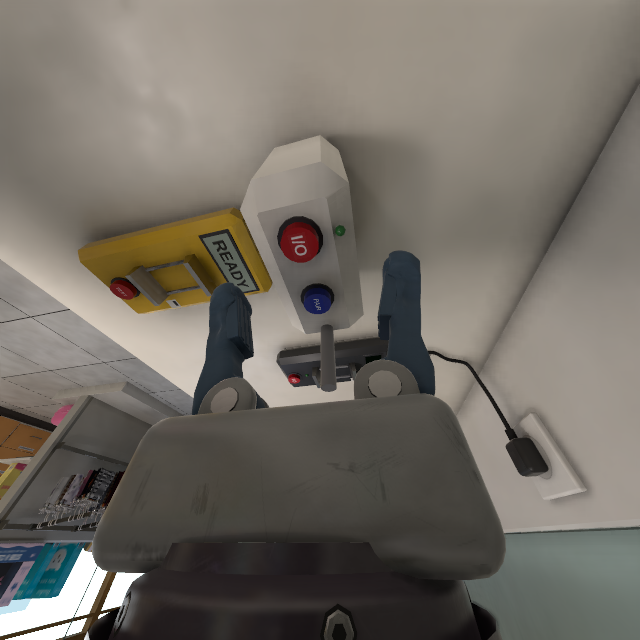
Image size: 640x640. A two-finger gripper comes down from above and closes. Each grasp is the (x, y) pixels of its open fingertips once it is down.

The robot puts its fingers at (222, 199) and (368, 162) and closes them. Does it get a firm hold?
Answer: No

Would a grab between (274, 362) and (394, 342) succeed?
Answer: No

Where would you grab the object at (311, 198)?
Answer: [[256, 267], [372, 244]]

